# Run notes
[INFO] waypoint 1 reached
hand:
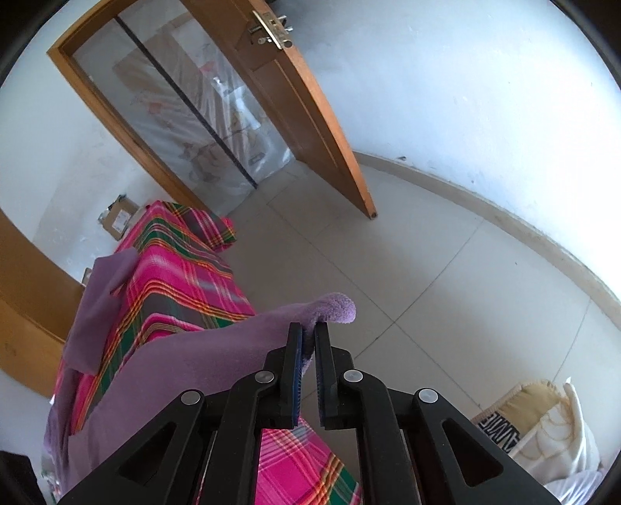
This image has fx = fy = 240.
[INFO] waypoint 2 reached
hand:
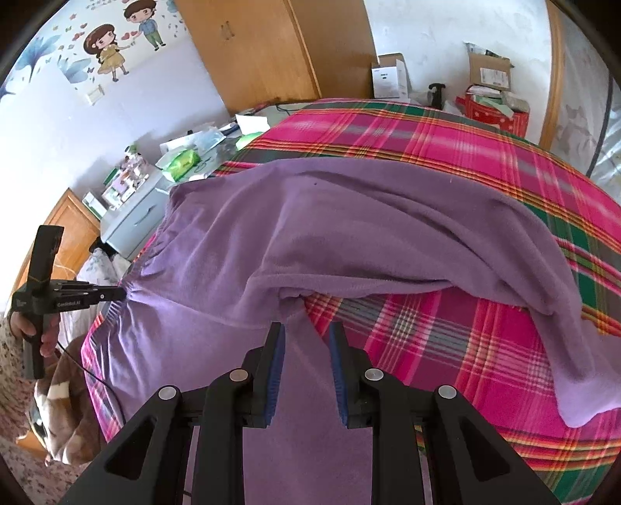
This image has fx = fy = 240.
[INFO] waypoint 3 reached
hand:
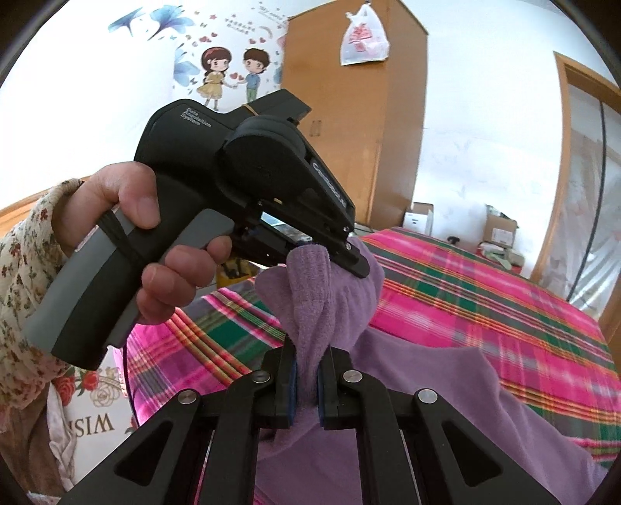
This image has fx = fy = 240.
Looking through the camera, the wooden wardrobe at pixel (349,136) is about 1084mm away.
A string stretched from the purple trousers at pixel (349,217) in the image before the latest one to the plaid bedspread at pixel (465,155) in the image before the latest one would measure 206mm.
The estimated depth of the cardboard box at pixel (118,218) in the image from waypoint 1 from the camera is 1006mm.
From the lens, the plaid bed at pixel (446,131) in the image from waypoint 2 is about 286mm away.
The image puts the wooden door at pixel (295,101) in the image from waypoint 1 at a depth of 804mm.
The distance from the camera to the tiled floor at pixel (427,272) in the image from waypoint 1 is 804mm.
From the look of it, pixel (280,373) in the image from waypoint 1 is 83mm from the camera.
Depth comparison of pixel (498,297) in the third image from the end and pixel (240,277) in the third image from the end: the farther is pixel (240,277) in the third image from the end.
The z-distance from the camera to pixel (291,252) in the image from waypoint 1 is 1204mm.
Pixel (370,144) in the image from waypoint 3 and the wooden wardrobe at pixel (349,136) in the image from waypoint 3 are 129mm apart.
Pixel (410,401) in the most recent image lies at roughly 68mm from the camera.
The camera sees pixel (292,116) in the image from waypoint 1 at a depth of 1021mm.
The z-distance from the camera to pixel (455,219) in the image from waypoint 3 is 1295mm.
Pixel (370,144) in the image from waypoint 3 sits 1025mm from the camera.
